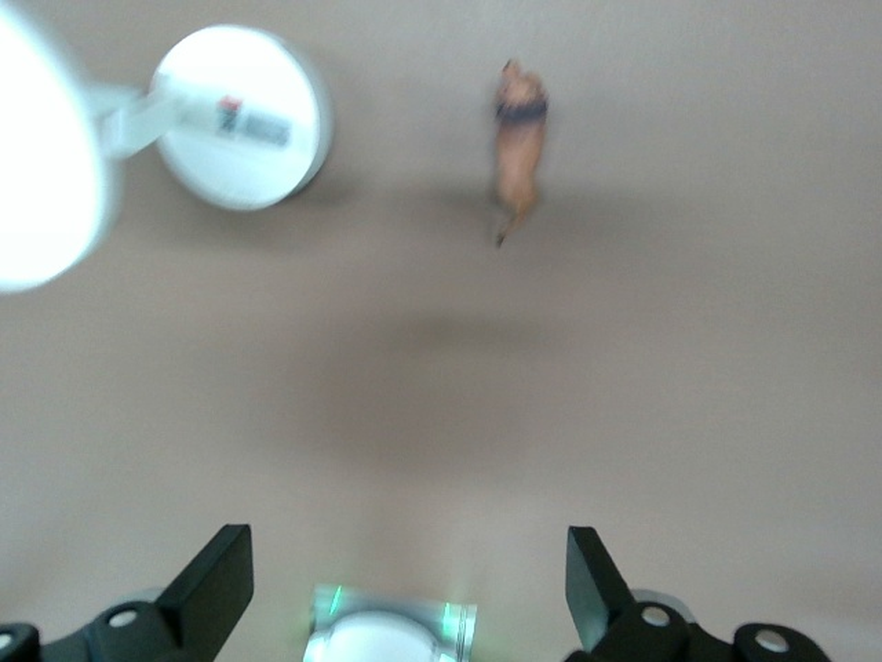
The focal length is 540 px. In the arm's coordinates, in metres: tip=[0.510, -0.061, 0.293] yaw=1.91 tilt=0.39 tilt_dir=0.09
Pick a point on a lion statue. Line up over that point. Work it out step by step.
Lion statue: at (520, 133)
Going straight down, the gripper lands at: (467, 247)
Offset right in the image: about 0.037 m
Offset up in the image: about 0.092 m
Image right, in the arm's axes = (cos(yaw), sin(yaw)) = (cos(1.91), sin(1.91)) = (-0.333, 0.943)
Image up, in the arm's axes = (-sin(yaw), cos(yaw)) = (-0.943, -0.333)
Move = offset right * image right + offset up * image up = 0.037 * (-0.333, 0.943) + 0.092 * (-0.943, -0.333) = (-0.099, 0.004) m
Target = tip + move = (0.510, -0.061) + (-0.099, 0.004) = (0.411, -0.057) m
Distance to move = sqrt((-0.099)^2 + 0.004^2) = 0.099 m
Lined up before moving (within 0.02 m)? 0.099 >= 0.02, so no
